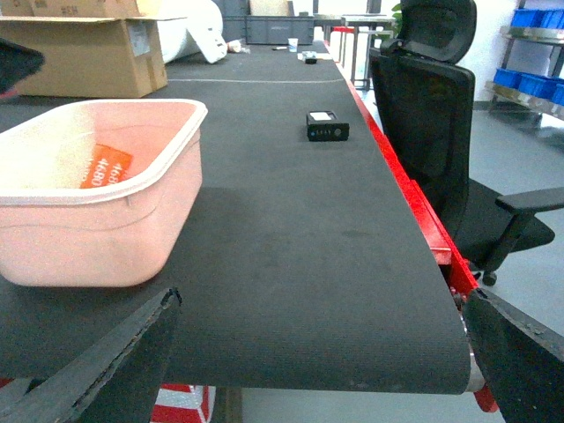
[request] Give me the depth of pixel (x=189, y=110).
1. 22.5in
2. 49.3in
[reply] 1
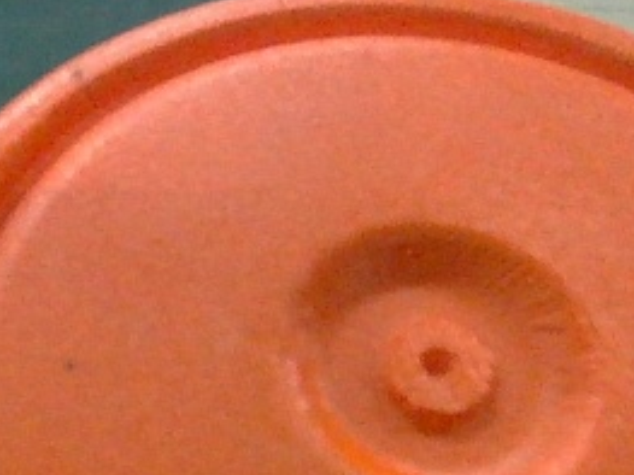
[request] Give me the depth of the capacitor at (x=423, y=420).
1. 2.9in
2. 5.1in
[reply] 1
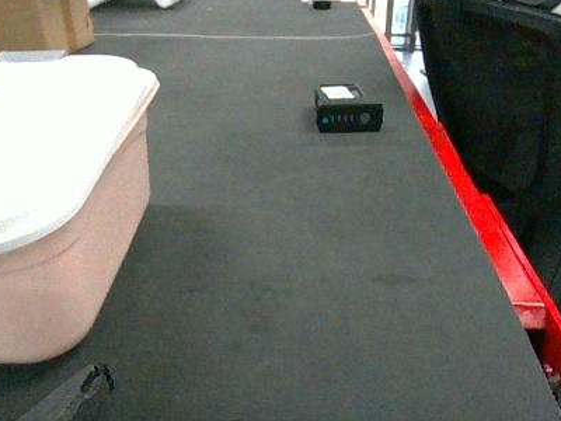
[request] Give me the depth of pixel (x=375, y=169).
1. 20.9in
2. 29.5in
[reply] 2
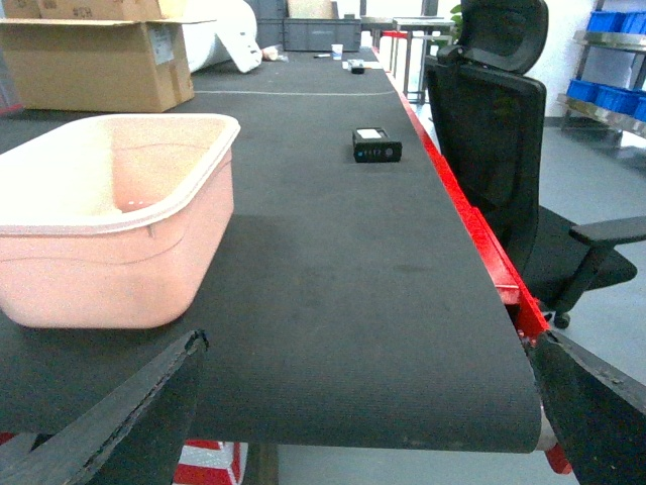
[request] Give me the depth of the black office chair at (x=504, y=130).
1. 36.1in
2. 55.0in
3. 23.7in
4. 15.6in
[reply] 1
